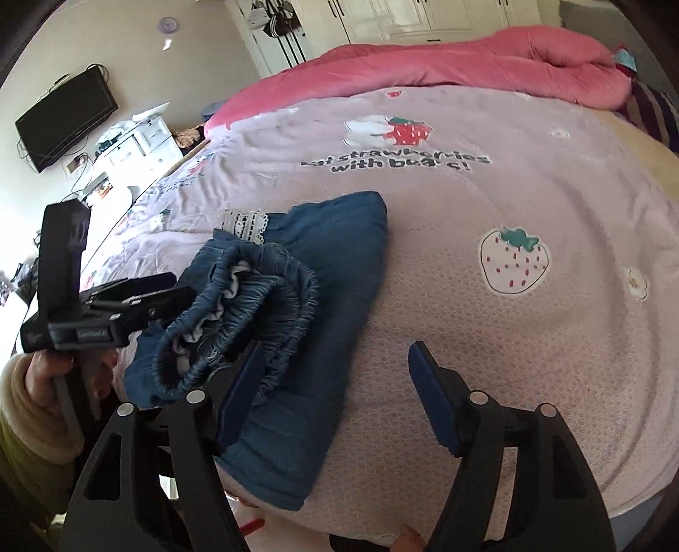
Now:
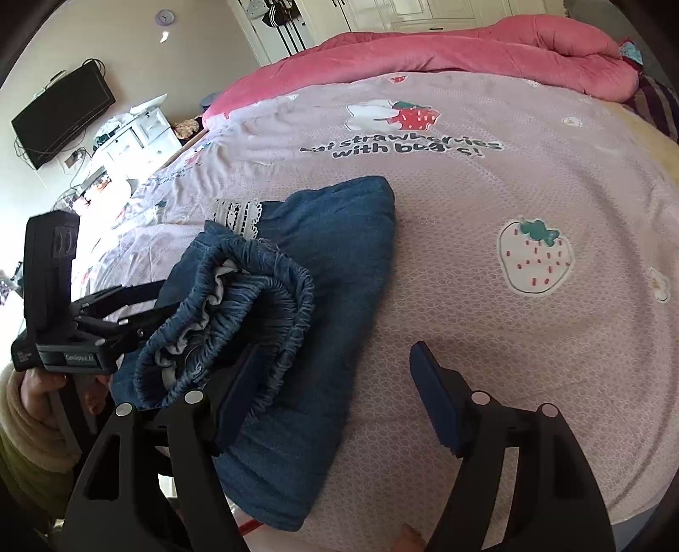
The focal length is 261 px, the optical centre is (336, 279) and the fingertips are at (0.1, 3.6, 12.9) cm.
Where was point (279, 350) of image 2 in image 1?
[285, 339]
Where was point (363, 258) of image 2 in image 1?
[359, 264]
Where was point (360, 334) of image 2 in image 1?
[355, 329]
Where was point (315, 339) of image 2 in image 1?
[316, 332]
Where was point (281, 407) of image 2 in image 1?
[285, 392]
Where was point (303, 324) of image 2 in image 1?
[308, 316]
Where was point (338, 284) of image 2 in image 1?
[336, 286]
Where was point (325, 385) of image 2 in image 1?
[324, 372]
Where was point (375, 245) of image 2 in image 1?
[370, 252]
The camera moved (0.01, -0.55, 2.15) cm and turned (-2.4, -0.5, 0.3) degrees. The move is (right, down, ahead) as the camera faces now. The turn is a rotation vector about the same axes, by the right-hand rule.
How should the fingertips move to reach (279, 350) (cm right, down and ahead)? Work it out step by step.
Same point in image 1: (285, 339)
Lens distortion: small
Without the rotation = (285, 339) rotated by (2.4, 0.5, -0.3) degrees = (288, 328)
Shift in y = 328 - 350 = -22 px
Pixels from centre = 328 - 279 = 49 px
Depth = (focal length * move down - pixels from centre * move ahead) / shift = (261 * (-0.55) - 49 * 2.15) / (-22) = (-143.55 - 105.35) / (-22) = -248.9 / (-22) = 11.3 cm
Right of the camera ~ -2.6 cm
Down from the camera ~ 3.2 cm
From the fingertips = (right, down, depth) - fingertips = (-2.6, 3.2, 11.3) - (0.1, 3.6, 12.9) = (-2.7, -0.4, -1.6) cm
Would the fingertips close on that exact spot? maybe
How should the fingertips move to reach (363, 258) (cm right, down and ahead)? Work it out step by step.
Same point in image 1: (359, 264)
Lens distortion: small
Without the rotation = (359, 264) rotated by (2.4, 0.5, -0.3) degrees = (361, 253)
Shift in y = 253 - 258 = -5 px, too small to triangulate
Depth by eye ~ 15.2 cm
Right of the camera = (x - centre x) * depth / focal length = (363 - 336) * 15.2 / 261 = 1.6 cm
Down from the camera = (y - centre y) * depth / focal length = (258 - 279) * 15.2 / 261 = -1.2 cm
From the fingertips = (right, down, depth) - fingertips = (1.6, -1.2, 15.2) - (0.1, 3.6, 12.9) = (1.5, -4.8, 2.3) cm
Would the fingertips close on that exact spot? no
